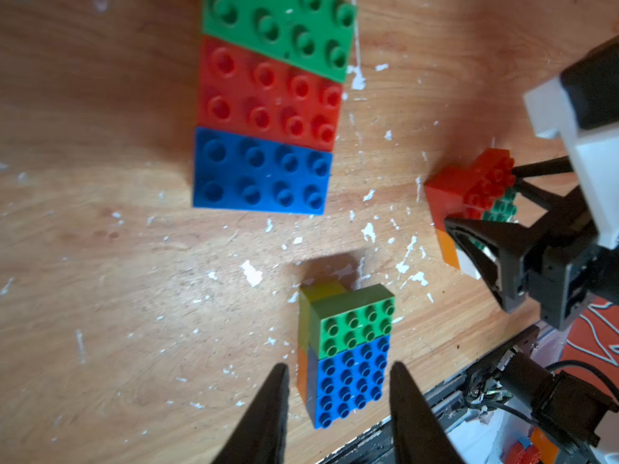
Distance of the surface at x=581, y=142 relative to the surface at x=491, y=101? 130 millimetres.
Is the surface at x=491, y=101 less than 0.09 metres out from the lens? No.
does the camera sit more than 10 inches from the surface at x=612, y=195 No.
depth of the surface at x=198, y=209 160 millimetres.
